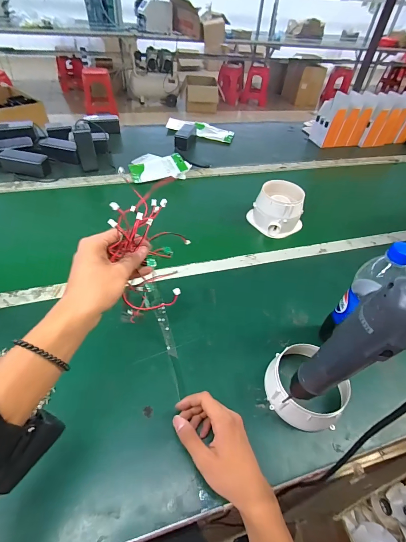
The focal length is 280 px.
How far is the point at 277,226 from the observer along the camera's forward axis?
0.751 meters

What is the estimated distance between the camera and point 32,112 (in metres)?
1.831

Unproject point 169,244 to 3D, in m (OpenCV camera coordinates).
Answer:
(-0.109, -0.085, 0.918)

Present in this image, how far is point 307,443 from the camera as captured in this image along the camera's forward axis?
422 mm

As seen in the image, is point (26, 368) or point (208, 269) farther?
point (208, 269)

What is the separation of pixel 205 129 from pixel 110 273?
3.461 feet

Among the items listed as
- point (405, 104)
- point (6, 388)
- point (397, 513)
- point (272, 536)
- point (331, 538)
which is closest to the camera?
point (6, 388)

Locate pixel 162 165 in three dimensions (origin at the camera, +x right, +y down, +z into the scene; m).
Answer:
(-0.136, -0.351, 0.935)

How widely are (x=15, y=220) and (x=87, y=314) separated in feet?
2.354

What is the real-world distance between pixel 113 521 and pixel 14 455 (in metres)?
0.162

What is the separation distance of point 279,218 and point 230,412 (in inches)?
20.29

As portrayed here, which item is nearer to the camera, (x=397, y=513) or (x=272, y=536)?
(x=272, y=536)

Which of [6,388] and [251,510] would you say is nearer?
[6,388]

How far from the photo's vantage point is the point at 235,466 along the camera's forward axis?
0.341m

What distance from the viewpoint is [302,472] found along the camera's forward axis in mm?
407

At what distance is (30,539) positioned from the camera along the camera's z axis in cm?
39.9

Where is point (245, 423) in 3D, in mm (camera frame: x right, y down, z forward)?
(70, 248, 458)

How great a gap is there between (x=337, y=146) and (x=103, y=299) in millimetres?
1276

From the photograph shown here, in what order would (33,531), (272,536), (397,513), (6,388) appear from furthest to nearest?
(397,513), (33,531), (272,536), (6,388)

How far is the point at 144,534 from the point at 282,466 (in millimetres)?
209

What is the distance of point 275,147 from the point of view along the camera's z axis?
117.5cm

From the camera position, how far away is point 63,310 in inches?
11.28

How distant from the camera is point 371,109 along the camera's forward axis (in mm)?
1099
